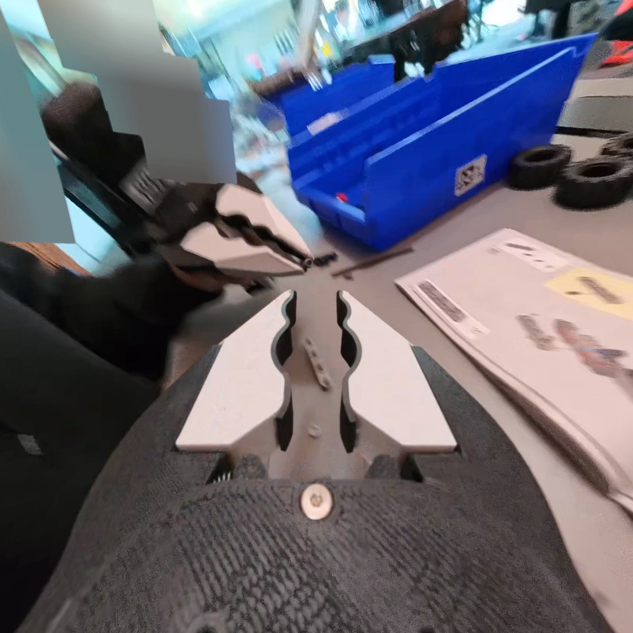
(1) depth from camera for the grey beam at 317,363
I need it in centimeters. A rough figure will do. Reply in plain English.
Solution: That's 23 centimetres.
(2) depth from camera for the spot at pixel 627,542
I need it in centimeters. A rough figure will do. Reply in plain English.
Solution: That's 11 centimetres.
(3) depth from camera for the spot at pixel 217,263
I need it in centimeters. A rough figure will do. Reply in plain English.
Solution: That's 18 centimetres.
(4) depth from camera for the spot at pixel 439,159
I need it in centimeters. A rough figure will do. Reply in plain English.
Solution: That's 27 centimetres.
